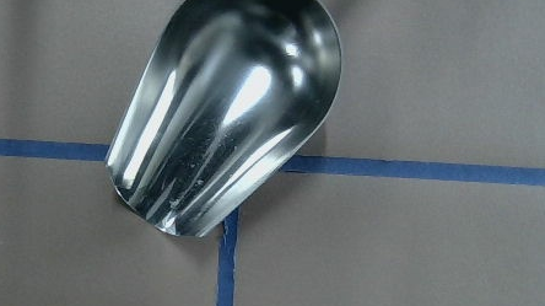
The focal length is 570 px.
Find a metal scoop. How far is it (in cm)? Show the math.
Position in the image: (228, 102)
Endpoints: (161, 35), (329, 111)
Apparent size = √((329 − 161)² + (111 − 35)²) = 184 px
Actual size ≈ 9.8 cm
Depth = focal length × actual size / apparent size = 570 × 9.8 / 184 = 30.4 cm
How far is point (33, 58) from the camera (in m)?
0.339
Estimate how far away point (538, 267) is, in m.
0.332
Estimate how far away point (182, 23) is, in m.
0.304
